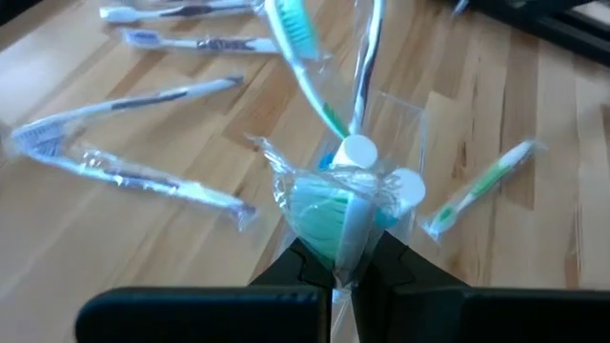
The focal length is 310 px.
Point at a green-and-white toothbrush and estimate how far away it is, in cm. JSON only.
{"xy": [513, 158], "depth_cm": 32.1}
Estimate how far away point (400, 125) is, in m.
0.322
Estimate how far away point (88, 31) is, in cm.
30.4
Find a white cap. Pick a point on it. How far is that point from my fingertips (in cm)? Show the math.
Where the fingertips would meet: pixel (335, 228), depth ≈ 11.0 cm
White cap: pixel (356, 152), depth ≈ 17.7 cm
Ahead = object depth - fingertip depth = 17.7 - 11.0 = 6.7 cm
Right of the fingertips ≈ 1.8 cm
Down from the fingertips ≈ -3.1 cm
Straight-line distance = √(ahead² + right² + down²) = √(6.7² + 1.8² + (-3.1)²) = 7.6 cm
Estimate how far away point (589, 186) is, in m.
0.328
